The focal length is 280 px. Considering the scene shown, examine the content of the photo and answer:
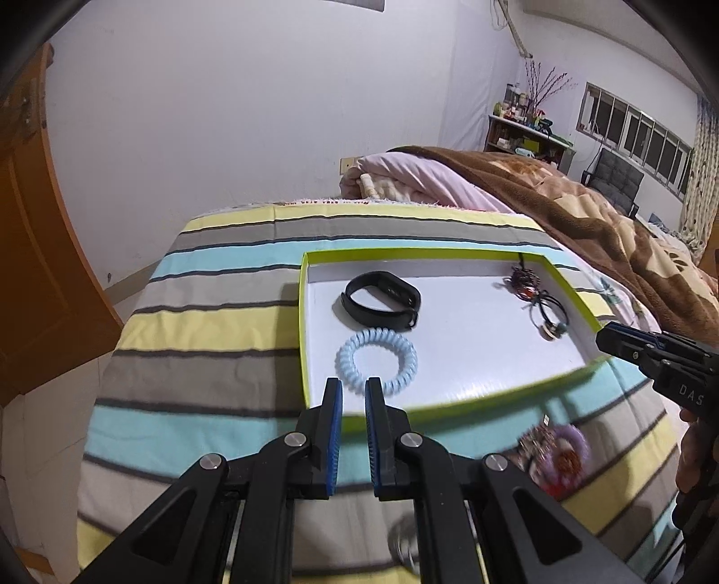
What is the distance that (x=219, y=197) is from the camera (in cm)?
101.6

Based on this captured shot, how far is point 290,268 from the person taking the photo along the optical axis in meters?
0.270

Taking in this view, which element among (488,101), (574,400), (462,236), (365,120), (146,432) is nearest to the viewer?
(146,432)

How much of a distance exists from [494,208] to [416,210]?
251 mm

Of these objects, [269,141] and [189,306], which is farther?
[269,141]

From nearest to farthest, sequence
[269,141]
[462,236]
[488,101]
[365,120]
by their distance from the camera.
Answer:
[462,236] → [269,141] → [365,120] → [488,101]

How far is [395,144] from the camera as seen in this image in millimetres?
1397

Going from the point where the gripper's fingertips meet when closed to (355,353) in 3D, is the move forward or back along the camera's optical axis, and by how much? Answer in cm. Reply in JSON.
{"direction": "forward", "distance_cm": 7.2}

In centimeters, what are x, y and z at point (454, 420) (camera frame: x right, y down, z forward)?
(6.7, 7.3, 17.0)

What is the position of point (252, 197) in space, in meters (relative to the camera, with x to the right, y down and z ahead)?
(-0.475, -0.531, 1.120)

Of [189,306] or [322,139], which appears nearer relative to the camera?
[189,306]

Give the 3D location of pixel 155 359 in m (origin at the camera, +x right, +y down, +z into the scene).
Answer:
(-0.164, 0.037, 0.180)

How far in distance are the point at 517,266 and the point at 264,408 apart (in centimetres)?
29.8

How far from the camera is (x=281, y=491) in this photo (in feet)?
0.174

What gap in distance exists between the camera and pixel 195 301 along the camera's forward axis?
0.230 meters

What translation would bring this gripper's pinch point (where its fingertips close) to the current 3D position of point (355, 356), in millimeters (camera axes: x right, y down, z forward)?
(-1, -4, 70)

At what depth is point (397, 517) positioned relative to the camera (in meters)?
0.126

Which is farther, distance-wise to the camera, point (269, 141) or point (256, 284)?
point (269, 141)

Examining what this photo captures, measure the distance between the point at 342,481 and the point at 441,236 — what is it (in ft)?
0.996

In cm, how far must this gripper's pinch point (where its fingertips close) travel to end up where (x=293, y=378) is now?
7.1

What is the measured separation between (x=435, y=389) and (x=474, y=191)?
0.509 meters

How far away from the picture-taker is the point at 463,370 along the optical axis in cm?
19.7

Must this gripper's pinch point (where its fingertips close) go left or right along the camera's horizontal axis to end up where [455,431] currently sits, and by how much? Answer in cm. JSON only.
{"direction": "right", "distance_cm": 6.6}

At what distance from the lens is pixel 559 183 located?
25.68 inches

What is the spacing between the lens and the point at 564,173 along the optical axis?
162.3 centimetres

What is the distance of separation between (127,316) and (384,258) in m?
1.135

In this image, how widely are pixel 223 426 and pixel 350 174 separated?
2.256ft
